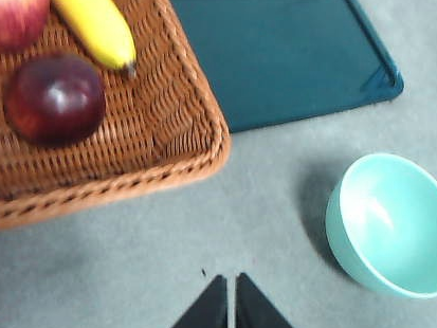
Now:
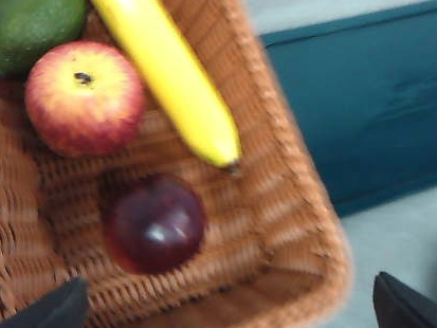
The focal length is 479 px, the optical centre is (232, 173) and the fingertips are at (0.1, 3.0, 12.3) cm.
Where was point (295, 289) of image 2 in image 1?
[182, 158]
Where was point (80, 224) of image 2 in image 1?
out of view
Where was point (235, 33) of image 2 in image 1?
out of view
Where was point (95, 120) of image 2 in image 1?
out of view
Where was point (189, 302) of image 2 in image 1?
[88, 179]
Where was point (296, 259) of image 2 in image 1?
[184, 142]
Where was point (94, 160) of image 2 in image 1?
out of view
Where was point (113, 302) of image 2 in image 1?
[13, 175]
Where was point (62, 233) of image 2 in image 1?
out of view
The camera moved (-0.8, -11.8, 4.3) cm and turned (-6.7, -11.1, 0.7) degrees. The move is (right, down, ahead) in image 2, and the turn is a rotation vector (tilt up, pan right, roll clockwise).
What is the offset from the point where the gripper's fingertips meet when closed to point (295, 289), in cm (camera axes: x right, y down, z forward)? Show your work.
In image 1: (182, 158)
Lens distortion: small
Without the rotation = (182, 158) rotated by (6.7, 11.1, -0.7) degrees = (275, 101)
Parallax in y = 101 - 289 = -188 px
Pixels from centre = 101 - 173 = -72 px
Depth = (focal length * move down - pixels from centre * move ahead) / parallax = (479 * (-11.8) - (-72) * 4.3) / (-188) = (-5652.2 - (-309.6)) / (-188) = -5342.6 / (-188) = 28.4 cm
Right of the camera = (x - centre x) * depth / focal length = (295 - 232) * 28.4 / 479 = 3.7 cm
Down from the camera = (y - centre y) * depth / focal length = (289 - 173) * 28.4 / 479 = 6.9 cm
Offset = (right, down, depth) - fingertips = (3.7, 6.9, 28.4) - (0.1, 3.0, 12.3) = (3.6, 3.9, 16.1) cm
Between the fingers? no
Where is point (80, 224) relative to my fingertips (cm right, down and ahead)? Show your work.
In image 1: out of view, so can't triangulate
Depth ~ 31.3 cm
Right of the camera = (x - centre x) * depth / focal length = (80 - 232) * 31.3 / 479 = -9.9 cm
Down from the camera = (y - centre y) * depth / focal length = (224 - 173) * 31.3 / 479 = 3.3 cm
Offset = (right, down, depth) - fingertips = (-9.9, 3.3, 31.3) - (0.1, 3.0, 12.3) = (-10.0, 0.3, 19.0) cm
Between the fingers? no
